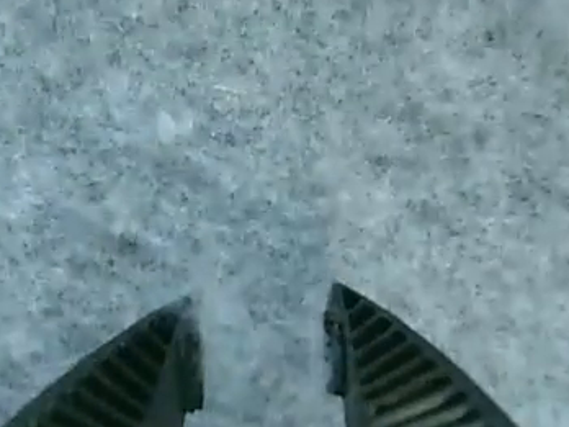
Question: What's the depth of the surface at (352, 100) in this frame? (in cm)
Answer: 13.2 centimeters.

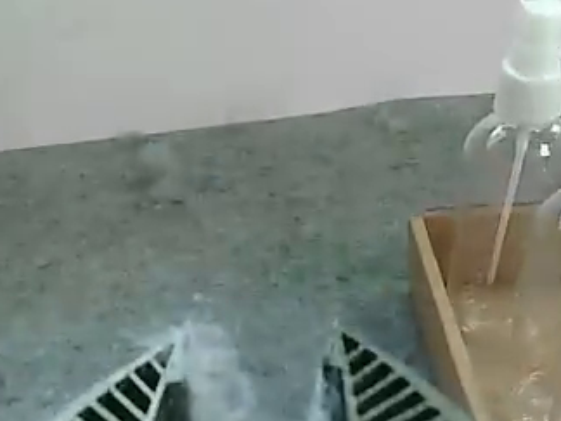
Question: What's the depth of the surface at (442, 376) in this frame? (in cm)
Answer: 29.3 centimeters.

